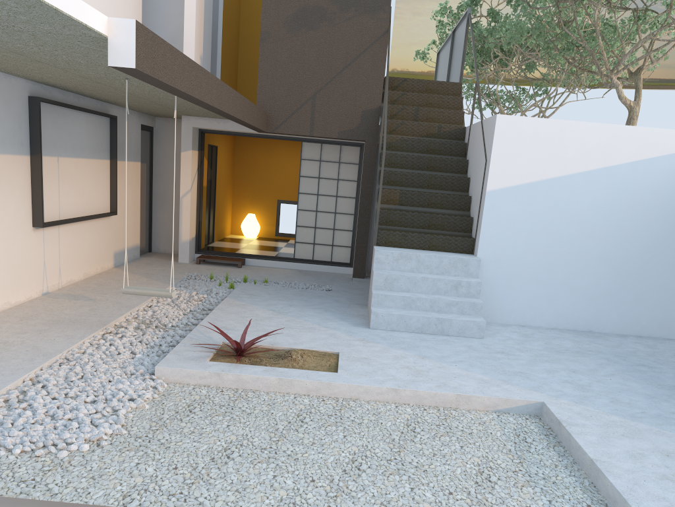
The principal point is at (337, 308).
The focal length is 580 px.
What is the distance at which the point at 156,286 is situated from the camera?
7224 mm

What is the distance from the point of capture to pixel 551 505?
3.09 metres

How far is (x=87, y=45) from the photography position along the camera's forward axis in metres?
3.56

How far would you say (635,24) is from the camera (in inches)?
325

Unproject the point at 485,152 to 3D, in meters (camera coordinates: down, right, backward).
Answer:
(-1.74, 1.65, -6.47)

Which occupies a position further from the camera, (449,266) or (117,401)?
(449,266)

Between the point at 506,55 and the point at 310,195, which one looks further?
the point at 506,55

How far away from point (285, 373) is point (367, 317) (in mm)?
2114

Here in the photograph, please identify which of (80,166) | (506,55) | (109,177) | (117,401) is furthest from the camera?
(506,55)

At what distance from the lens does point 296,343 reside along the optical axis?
518 cm

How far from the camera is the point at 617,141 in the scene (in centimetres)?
615

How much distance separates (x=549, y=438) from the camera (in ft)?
12.9

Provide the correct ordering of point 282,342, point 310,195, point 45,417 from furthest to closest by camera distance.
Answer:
point 310,195 → point 282,342 → point 45,417

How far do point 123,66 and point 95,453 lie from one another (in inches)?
85.7

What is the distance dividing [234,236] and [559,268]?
7.09m

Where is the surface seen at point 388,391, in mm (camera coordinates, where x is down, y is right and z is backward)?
(609, 377, -4300)

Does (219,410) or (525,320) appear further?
(525,320)

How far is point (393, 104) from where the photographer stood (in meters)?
8.17

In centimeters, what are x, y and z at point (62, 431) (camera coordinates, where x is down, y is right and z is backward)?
(71, -159, -336)

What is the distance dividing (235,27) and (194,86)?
23.9 feet

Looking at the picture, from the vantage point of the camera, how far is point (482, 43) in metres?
14.2

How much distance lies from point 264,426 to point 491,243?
12.3 ft

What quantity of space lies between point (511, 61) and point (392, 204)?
32.4 ft
